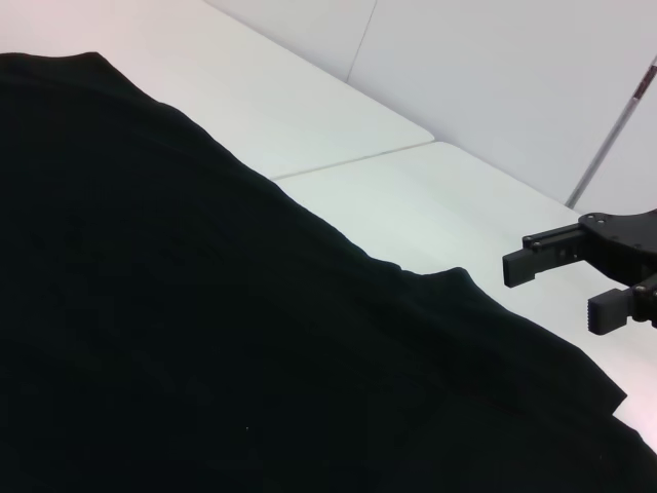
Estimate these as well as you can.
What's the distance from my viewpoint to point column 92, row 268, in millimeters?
380 millimeters or so.
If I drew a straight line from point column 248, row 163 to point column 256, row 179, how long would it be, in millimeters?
Close to 38 millimeters.
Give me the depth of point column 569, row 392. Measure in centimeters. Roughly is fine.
Around 43 centimeters.
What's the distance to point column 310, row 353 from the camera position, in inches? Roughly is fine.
Depth: 15 inches.
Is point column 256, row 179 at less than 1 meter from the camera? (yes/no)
yes
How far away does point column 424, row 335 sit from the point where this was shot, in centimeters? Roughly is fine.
It's roughly 44 centimeters from the lens.
